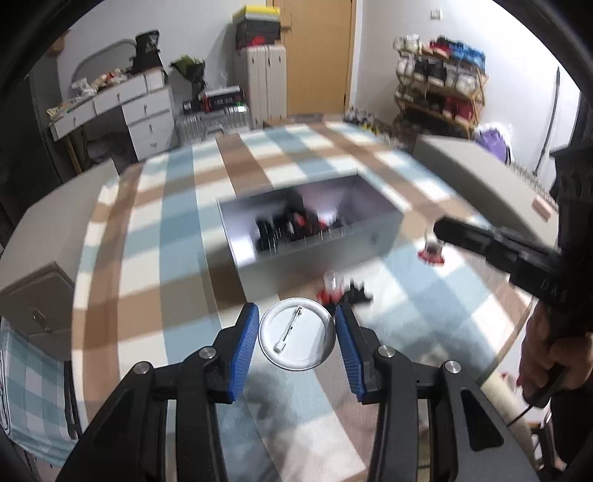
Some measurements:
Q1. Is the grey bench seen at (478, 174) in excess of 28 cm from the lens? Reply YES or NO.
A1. YES

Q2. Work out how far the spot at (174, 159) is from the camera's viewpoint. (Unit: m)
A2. about 0.452 m

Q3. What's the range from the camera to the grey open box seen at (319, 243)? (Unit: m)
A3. about 0.194 m

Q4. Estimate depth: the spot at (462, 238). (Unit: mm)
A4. about 122 mm

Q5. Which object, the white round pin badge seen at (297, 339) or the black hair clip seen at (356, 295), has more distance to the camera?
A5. the black hair clip

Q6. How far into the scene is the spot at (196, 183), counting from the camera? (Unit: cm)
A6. about 37.5 cm

